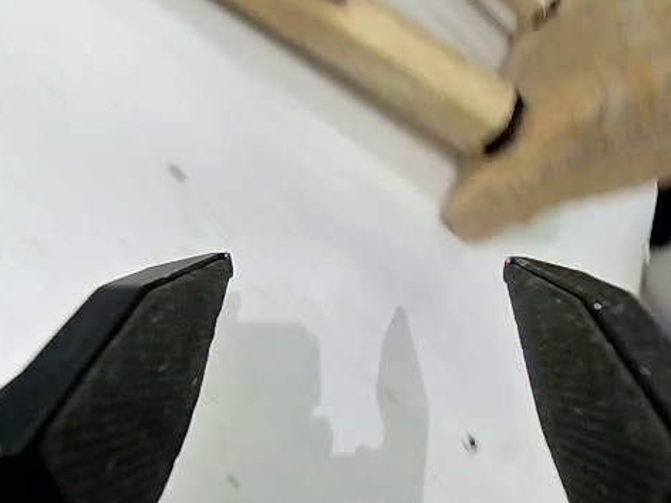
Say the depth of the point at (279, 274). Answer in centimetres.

Looks like 15.2 cm.

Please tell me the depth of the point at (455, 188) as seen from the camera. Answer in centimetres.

Its depth is about 20.1 cm.

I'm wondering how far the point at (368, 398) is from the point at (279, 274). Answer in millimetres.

Just about 54 mm.

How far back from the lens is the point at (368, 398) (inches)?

Approximately 5.9 in.

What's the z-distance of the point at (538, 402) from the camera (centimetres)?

Around 8.1 cm.

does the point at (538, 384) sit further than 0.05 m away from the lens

yes

